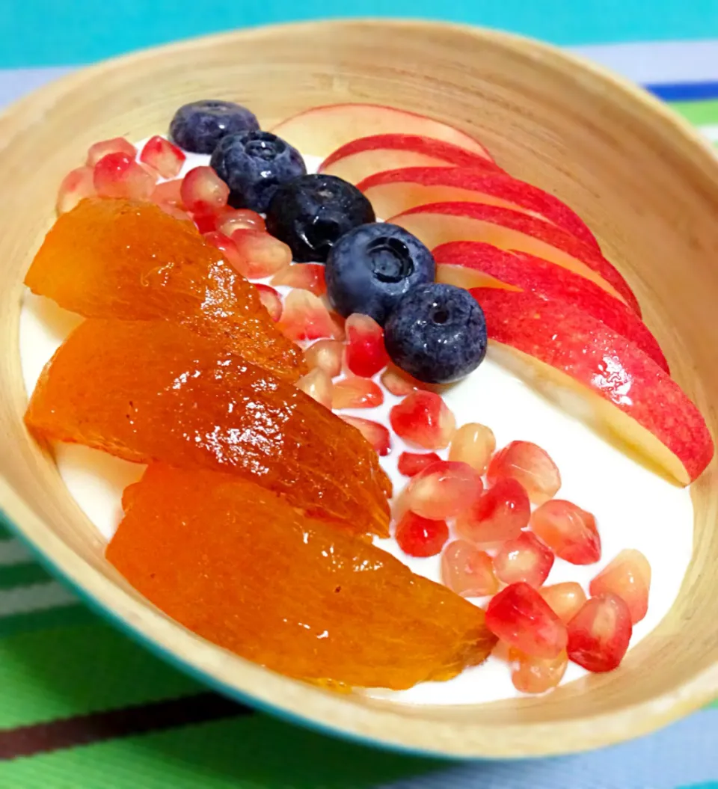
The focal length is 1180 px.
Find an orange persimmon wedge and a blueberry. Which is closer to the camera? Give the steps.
Orange persimmon wedge: at (289, 587), depth ≈ 15.3 cm
Blueberry: at (315, 215), depth ≈ 20.5 cm
Depths: 15.3 < 20.5
Closer to the camera: orange persimmon wedge
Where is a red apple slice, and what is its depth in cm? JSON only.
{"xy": [513, 238], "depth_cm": 20.4}
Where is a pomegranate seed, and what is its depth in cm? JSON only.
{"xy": [526, 621], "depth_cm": 15.8}
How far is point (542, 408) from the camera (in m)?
0.192
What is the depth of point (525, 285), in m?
0.196
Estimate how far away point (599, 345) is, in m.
0.186
